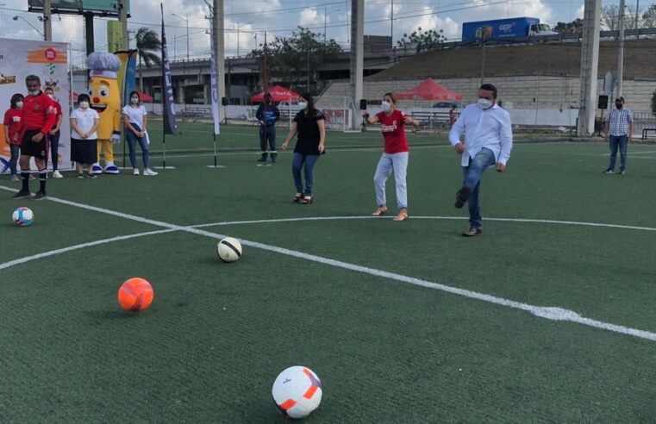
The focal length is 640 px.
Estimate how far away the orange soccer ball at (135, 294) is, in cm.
519.1
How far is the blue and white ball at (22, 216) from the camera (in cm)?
878.1
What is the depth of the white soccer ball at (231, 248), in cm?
684.4
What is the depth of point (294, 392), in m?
3.463
